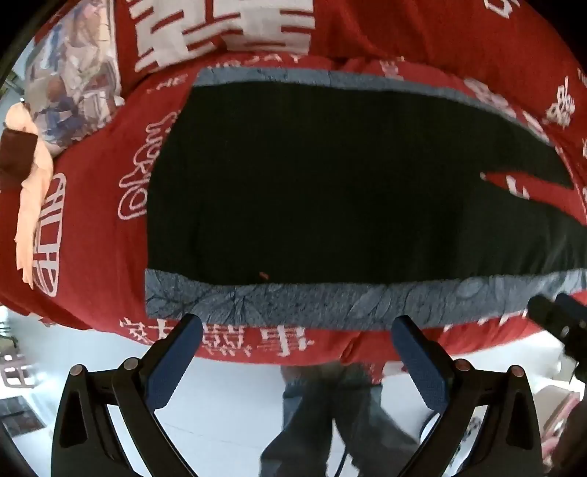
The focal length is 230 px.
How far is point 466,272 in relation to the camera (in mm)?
189

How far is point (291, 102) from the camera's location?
0.265 metres

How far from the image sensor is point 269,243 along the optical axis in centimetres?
22.1

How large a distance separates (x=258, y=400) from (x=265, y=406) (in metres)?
0.032

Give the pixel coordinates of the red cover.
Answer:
(92,220)

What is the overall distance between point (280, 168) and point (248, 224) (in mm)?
69

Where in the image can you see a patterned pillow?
[70, 73]

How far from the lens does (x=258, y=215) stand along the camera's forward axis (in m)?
0.226

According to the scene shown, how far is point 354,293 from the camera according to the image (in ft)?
0.679

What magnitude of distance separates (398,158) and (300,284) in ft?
0.557

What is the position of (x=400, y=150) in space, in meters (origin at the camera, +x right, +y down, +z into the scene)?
(0.117, -0.112, 0.216)

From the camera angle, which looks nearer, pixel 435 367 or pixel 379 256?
pixel 435 367

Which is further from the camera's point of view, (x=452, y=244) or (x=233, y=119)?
(x=233, y=119)

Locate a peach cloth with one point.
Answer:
(33, 205)

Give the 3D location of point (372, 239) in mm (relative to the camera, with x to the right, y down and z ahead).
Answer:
(73, -10, 207)

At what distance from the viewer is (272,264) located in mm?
219

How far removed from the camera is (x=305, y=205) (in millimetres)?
220

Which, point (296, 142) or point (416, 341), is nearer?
point (416, 341)

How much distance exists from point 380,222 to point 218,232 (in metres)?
0.166

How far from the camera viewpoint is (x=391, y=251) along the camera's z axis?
0.203 m
